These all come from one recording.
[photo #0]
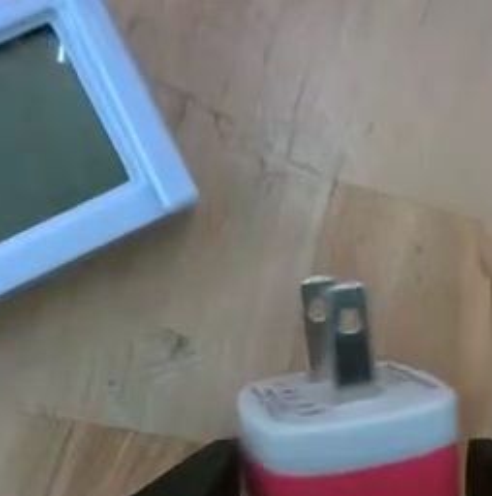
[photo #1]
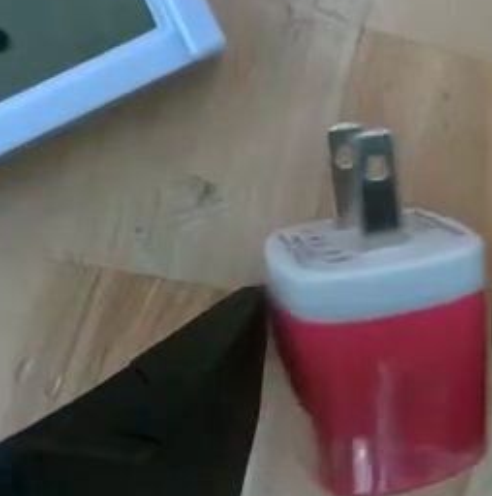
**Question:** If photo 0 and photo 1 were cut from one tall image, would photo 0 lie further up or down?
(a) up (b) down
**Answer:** (a)

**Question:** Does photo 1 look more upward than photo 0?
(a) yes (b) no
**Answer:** (b)

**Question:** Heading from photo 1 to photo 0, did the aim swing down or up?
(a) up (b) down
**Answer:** (a)

